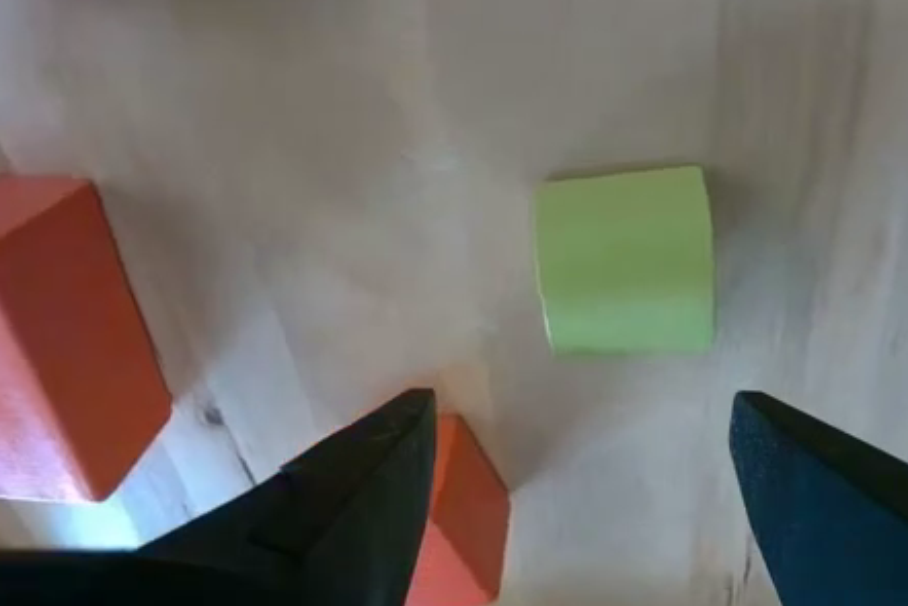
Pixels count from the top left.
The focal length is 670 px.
Pointing the fingers straight at the green block calls for a shift of 0.4 centimeters right and 3.0 centimeters up.
Ignoring sideways offset, the green block is ahead of the fingertips along the approach axis by 0.6 centimeters.
